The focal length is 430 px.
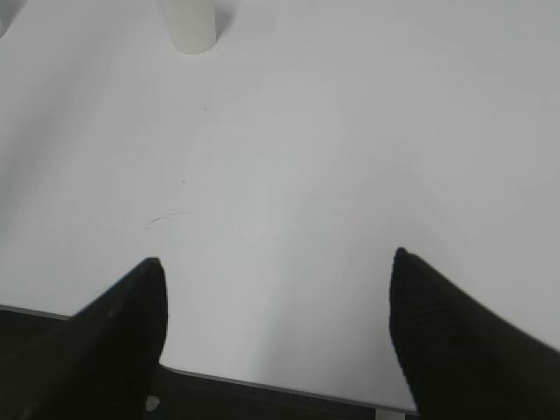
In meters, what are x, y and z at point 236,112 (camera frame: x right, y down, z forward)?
(-0.049, -0.089, 0.467)

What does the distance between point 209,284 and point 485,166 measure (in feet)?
0.921

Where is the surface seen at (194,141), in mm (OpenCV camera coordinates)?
(-90, -55, 445)

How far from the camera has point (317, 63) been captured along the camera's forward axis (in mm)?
504

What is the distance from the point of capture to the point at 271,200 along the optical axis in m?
0.402

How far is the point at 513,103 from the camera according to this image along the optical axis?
45.7 cm

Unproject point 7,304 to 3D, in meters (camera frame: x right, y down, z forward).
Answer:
(-0.226, 0.091, 0.357)

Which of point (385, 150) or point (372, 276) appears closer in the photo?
point (372, 276)

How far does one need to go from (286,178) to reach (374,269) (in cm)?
12.0

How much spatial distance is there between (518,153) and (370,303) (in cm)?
21.7

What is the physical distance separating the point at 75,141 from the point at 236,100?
17.3cm

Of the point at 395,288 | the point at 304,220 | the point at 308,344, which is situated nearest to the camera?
the point at 395,288

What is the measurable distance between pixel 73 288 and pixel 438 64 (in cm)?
44.1

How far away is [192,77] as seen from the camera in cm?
49.7

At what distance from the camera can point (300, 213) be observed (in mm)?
394

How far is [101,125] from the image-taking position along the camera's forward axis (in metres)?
0.460

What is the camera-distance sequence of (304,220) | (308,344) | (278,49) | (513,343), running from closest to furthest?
(513,343)
(308,344)
(304,220)
(278,49)

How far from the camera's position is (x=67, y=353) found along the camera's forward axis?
0.073 meters

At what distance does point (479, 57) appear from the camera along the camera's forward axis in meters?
0.499

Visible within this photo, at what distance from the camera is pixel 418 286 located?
0.341 feet

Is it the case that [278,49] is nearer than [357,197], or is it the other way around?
[357,197]

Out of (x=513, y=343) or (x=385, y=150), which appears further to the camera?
(x=385, y=150)

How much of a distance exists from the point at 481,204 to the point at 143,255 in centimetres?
30.6
